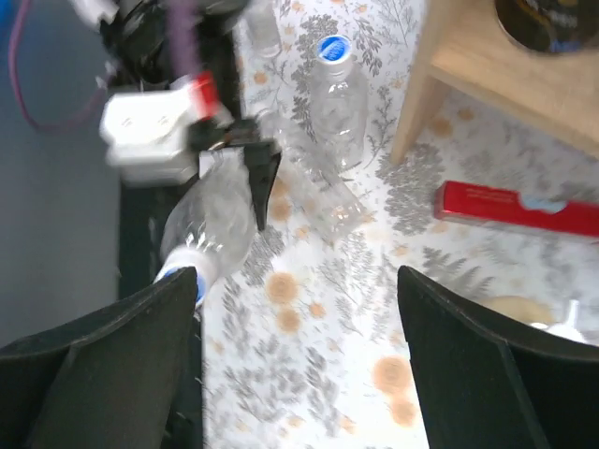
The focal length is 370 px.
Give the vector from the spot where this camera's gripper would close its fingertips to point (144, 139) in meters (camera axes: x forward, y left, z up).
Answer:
(0.048, 0.082, 0.067)

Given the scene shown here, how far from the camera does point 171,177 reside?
21.1 centimetres

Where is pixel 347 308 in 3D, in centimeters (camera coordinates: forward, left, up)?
(46.6, -6.0, -10.1)

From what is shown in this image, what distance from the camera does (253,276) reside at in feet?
1.615

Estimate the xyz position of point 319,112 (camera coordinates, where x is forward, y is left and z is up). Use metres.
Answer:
(0.377, -0.020, 0.119)

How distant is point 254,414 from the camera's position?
1.482 ft

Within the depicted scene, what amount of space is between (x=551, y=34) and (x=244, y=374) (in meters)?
0.457

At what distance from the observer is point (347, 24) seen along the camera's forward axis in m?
0.564

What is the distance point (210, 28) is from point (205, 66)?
2.8 centimetres

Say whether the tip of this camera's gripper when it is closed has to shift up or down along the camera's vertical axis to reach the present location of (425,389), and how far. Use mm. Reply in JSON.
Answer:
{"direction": "down", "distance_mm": 32}

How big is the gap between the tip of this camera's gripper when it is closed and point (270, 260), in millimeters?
348

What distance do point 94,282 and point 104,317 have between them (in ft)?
1.638

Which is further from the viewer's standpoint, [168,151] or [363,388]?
[363,388]

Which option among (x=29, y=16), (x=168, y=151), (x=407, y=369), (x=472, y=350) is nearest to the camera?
(x=472, y=350)

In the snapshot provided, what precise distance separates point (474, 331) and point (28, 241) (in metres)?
0.655

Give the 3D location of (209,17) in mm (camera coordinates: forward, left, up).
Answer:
(219, 54, 127)

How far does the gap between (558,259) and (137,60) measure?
605 millimetres

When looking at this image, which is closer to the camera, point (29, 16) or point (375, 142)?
point (375, 142)

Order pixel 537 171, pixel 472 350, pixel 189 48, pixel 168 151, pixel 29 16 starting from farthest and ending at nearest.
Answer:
pixel 29 16, pixel 537 171, pixel 168 151, pixel 189 48, pixel 472 350

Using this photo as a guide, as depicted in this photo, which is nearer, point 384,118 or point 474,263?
point 474,263

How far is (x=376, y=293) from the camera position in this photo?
0.465 metres

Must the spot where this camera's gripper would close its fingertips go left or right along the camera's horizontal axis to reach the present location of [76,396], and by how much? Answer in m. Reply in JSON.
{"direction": "left", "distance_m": 0.041}

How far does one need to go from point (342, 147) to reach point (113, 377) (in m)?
0.384

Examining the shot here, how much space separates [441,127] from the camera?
19.87 inches

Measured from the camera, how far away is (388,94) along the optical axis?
0.527m

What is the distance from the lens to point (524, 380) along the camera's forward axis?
6.4 centimetres

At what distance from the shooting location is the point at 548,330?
10.35 inches
